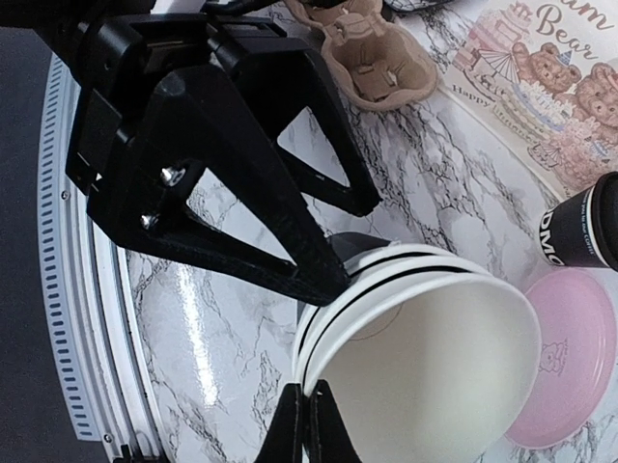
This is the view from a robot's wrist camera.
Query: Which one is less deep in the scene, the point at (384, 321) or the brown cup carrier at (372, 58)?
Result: the point at (384, 321)
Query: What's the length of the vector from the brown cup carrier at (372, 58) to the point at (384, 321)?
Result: roughly 29.3cm
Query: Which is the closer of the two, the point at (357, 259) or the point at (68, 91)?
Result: the point at (357, 259)
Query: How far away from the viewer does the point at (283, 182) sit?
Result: roughly 8.7cm
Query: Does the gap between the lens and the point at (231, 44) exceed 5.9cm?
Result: yes
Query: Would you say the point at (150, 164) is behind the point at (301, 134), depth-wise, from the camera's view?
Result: no
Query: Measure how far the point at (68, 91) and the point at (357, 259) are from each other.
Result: roughly 44.0cm
